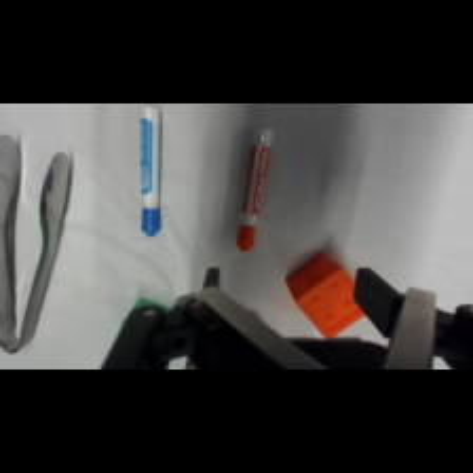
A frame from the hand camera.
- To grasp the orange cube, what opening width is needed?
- 5.5 cm.
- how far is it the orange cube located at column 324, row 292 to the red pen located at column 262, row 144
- 15.6 cm.
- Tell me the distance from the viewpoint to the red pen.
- 24.7 cm.
